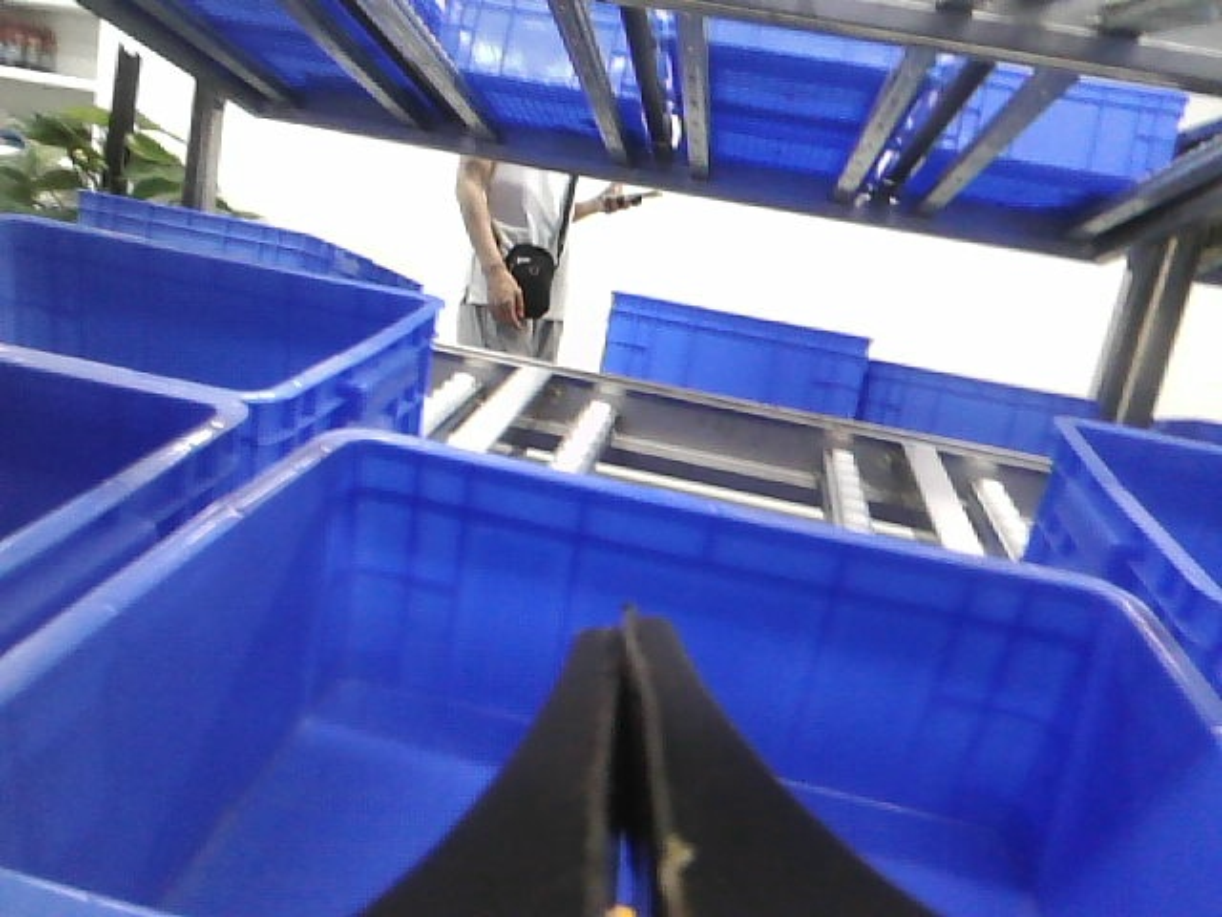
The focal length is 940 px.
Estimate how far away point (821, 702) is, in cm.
51.6
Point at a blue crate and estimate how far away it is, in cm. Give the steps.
Pixel: (659, 342)
Edge pixels: (607, 331), (862, 379)
Size in the image = sqrt((862 - 607)^2 + (379 - 331)^2) = 259 px
Actual size: about 42.6 cm
Distance = focal length * actual size / size in the image = 940 * 42.6 / 259 = 154.6 cm
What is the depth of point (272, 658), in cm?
46.9
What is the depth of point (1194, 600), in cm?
50.7
